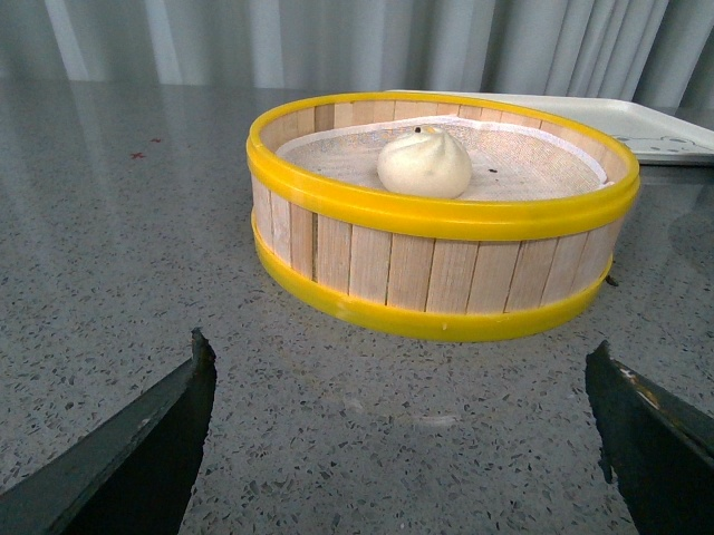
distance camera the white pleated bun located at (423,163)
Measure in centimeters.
25.5 cm.
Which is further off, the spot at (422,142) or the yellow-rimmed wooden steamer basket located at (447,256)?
The spot at (422,142).
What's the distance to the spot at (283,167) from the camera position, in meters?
0.197 m.
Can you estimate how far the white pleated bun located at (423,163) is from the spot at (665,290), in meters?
0.153 m.
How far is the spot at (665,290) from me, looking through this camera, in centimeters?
24.7 cm.
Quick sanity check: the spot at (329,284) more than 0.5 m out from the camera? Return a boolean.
False
